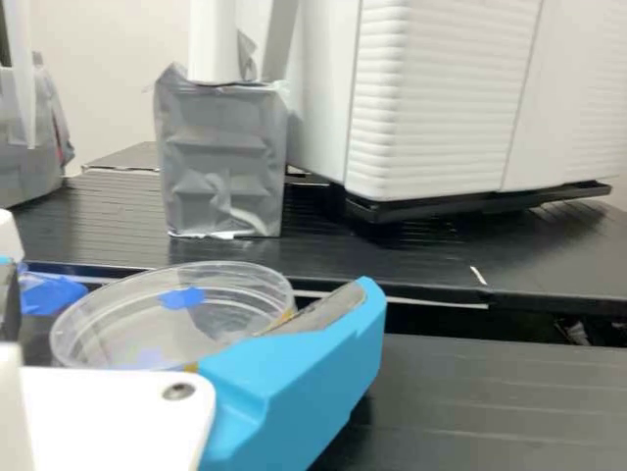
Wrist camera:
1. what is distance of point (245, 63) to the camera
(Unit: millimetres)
346 millimetres from the camera.
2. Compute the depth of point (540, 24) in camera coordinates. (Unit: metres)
I'd say 0.317 metres.
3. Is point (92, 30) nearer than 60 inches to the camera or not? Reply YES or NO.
YES
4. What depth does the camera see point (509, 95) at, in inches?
That's 12.9 inches.
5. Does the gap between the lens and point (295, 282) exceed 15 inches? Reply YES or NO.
NO
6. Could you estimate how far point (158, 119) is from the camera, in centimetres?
Its depth is about 30.5 centimetres.
